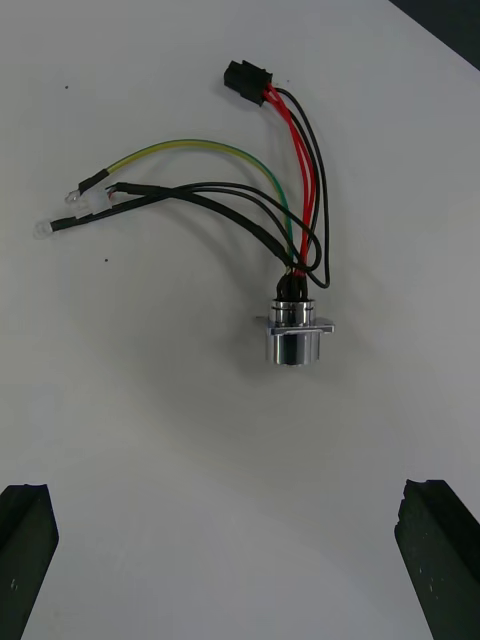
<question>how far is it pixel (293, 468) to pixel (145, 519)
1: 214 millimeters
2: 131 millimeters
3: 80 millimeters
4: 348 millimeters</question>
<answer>3</answer>
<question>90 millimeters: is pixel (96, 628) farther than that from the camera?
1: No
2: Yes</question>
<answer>2</answer>
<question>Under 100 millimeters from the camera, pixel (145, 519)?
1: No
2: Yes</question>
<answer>1</answer>
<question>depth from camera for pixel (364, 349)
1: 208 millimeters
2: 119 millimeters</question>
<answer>1</answer>
